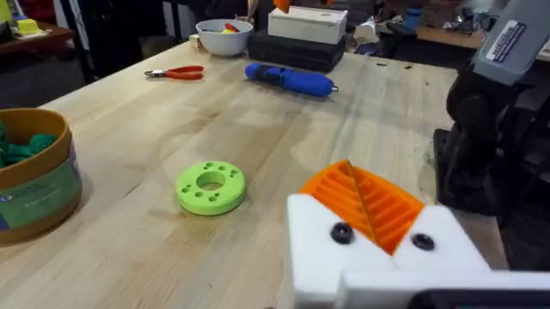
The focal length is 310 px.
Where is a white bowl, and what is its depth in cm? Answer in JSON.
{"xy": [224, 44], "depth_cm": 81.2}
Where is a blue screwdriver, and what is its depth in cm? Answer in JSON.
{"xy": [312, 84], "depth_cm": 64.6}
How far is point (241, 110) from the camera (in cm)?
60.7
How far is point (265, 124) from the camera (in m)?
0.57
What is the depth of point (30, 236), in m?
0.34
